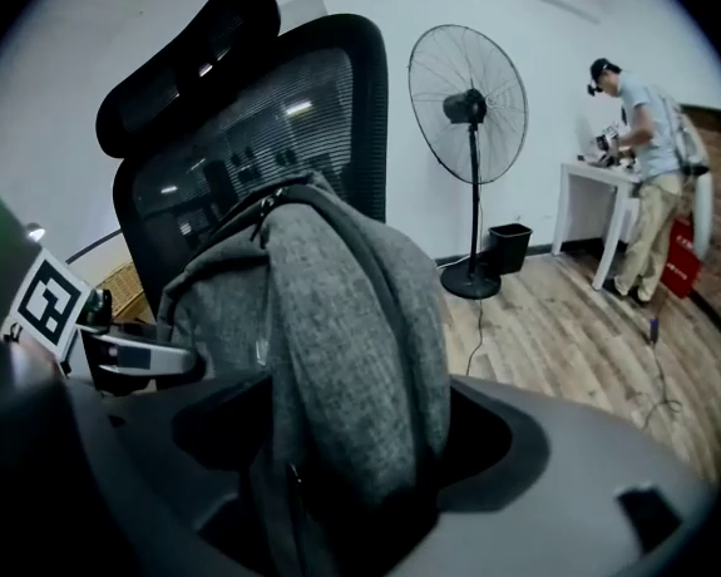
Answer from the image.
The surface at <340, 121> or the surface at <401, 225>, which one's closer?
the surface at <340, 121>
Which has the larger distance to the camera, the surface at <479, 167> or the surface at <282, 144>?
the surface at <479, 167>
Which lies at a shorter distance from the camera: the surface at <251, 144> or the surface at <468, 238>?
the surface at <251, 144>
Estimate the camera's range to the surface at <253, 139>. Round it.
15cm
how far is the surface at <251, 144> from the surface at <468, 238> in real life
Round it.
150cm
